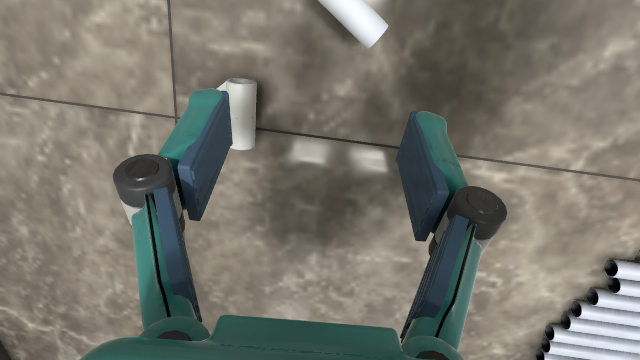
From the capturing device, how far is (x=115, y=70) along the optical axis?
28.7 centimetres

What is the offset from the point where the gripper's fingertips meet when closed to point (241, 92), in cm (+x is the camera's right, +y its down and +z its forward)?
(-5.7, -5.0, 12.9)

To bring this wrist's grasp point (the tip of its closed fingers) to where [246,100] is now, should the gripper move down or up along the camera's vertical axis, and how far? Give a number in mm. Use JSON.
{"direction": "up", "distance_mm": 45}

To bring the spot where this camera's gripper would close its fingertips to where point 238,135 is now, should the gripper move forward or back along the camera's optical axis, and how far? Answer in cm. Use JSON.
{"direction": "forward", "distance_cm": 14.3}

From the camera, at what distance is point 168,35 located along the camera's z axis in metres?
0.272

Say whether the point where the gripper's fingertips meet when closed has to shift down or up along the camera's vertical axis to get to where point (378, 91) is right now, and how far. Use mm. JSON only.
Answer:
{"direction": "up", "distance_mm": 54}

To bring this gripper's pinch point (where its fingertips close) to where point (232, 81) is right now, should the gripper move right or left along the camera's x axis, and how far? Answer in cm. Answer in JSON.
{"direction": "left", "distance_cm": 6.6}

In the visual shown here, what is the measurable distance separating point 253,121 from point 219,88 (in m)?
0.035

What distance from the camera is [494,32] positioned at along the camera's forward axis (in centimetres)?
25.5

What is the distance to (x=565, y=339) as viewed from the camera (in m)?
0.356

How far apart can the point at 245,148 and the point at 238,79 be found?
0.176ft

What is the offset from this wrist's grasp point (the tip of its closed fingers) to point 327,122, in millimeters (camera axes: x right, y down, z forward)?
(7, -32, 157)

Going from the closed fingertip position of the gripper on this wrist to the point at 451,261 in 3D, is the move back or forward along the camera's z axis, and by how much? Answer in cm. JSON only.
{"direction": "back", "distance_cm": 4.9}

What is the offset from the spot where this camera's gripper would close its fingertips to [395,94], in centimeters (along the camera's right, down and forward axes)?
(6.0, -5.2, 14.3)

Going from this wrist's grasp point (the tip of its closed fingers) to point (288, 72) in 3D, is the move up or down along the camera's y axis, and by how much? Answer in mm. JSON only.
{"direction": "up", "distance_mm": 69}

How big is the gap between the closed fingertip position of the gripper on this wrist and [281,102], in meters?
0.163

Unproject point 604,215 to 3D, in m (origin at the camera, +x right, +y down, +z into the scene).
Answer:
(0.247, 0.031, 0.311)

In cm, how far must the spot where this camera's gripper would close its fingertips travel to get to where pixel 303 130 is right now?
16.4

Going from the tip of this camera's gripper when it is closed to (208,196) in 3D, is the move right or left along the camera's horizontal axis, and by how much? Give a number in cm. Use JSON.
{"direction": "left", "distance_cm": 3.6}

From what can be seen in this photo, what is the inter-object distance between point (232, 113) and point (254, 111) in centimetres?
1.7
